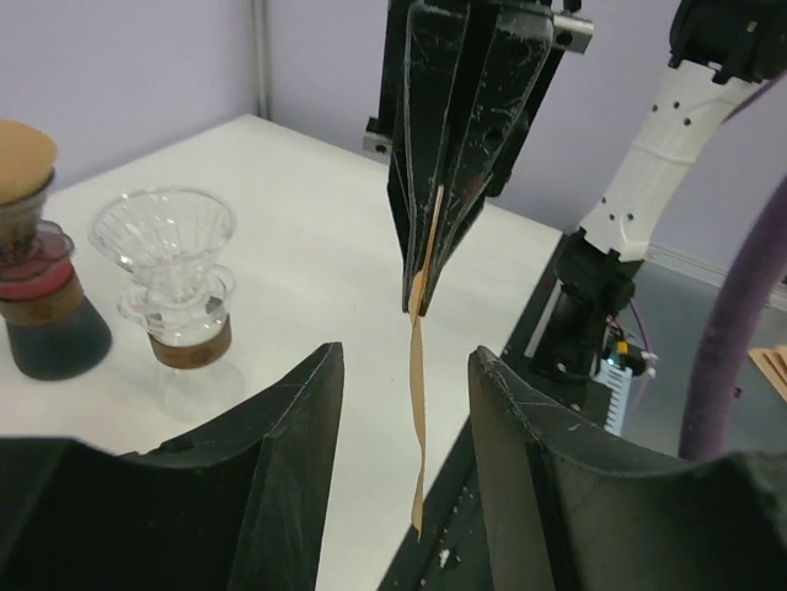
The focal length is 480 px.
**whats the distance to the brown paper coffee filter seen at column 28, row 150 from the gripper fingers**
409 mm.

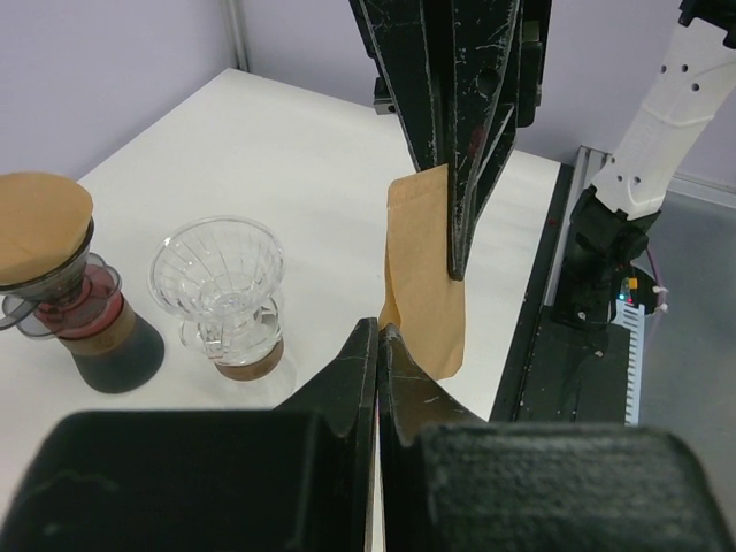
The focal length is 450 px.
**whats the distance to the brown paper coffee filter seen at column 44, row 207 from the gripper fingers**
343 mm.

